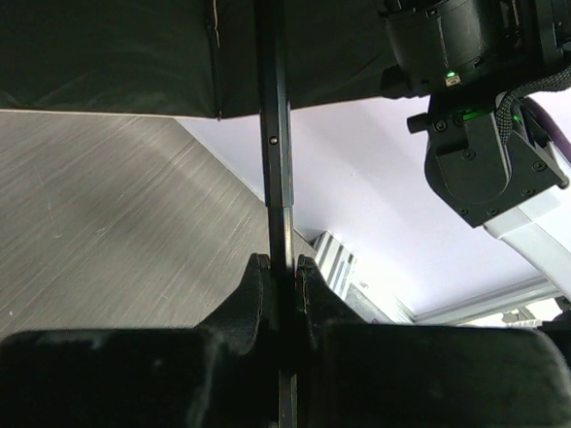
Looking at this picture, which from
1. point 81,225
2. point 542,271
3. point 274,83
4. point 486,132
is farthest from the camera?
point 81,225

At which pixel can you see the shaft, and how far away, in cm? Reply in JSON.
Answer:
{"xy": [275, 128], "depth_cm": 10.5}

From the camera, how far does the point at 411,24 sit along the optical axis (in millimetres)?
187

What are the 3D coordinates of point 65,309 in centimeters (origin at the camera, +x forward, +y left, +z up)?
(41.4, 23.8, -10.3)

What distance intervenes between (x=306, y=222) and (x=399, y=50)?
22.36 inches

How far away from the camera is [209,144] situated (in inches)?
25.91

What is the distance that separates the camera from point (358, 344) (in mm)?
33

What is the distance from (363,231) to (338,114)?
24.2cm

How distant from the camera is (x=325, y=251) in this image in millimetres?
729

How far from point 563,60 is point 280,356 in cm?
18.9

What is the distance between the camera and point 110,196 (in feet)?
1.658

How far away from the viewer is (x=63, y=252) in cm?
43.9

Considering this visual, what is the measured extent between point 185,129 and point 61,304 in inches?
13.43

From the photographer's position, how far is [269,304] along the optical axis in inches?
3.85

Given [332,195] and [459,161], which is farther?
[332,195]

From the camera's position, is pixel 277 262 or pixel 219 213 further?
pixel 219 213

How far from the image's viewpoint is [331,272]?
712mm

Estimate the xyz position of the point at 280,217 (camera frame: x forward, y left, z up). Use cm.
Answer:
(11.2, 0.2, -0.1)
